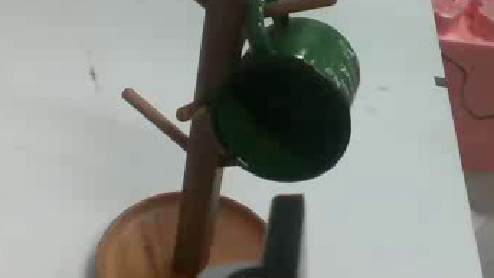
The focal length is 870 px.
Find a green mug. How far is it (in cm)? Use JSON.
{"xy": [280, 111], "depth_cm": 60.9}
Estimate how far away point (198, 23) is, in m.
0.98
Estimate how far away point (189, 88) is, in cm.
89.4
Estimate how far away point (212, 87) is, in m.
0.56
